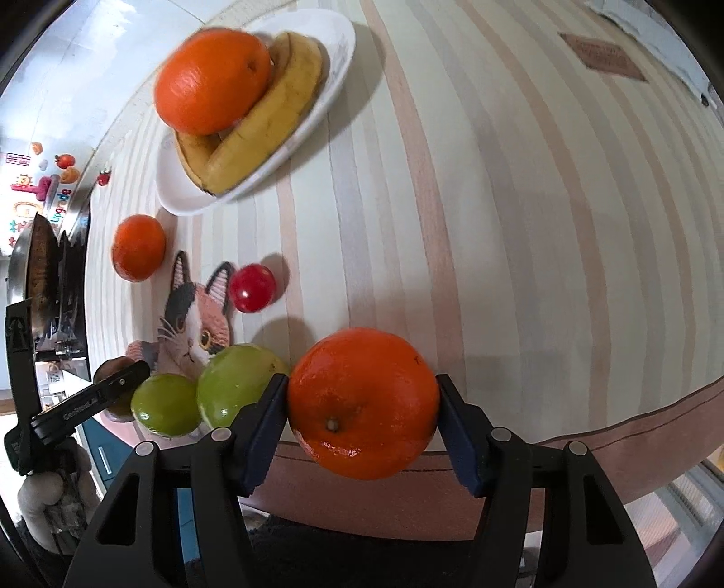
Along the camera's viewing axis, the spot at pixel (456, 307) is 13.0 centimetres out.
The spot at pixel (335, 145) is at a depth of 15.3 centimetres.
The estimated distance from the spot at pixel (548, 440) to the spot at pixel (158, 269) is 33.8 centimetres.
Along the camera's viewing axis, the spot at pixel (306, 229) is 16.0 centimetres out.
